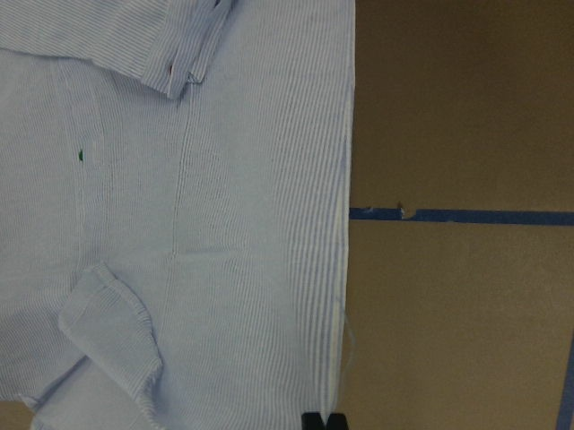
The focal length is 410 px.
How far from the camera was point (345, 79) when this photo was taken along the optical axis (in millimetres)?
222

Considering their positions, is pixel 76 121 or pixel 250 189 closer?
pixel 250 189

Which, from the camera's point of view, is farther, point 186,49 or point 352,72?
point 186,49

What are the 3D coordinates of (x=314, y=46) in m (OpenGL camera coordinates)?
(0.015, 0.093, -0.230)

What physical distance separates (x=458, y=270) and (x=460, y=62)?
147 mm

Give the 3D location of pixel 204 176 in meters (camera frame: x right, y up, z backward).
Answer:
(-0.056, 0.024, -0.275)

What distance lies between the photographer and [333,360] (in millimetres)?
175

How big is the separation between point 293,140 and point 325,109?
23mm

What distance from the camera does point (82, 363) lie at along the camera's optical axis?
1.037ft

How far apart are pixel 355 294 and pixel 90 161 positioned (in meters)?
0.239

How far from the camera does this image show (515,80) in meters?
0.260

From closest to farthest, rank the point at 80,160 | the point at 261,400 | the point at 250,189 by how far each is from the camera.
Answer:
the point at 261,400
the point at 250,189
the point at 80,160

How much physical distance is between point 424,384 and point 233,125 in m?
0.262

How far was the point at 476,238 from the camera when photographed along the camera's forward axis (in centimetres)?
30.0

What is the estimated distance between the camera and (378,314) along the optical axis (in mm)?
343

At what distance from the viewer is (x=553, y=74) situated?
0.829 ft

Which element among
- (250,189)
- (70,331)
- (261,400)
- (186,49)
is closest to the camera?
(261,400)

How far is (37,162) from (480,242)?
1.157 ft

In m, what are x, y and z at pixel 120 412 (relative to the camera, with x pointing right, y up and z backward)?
(-0.114, -0.135, -0.281)

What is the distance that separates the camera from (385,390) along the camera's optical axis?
0.359 metres

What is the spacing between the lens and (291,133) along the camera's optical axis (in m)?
0.226

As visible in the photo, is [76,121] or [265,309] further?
[76,121]
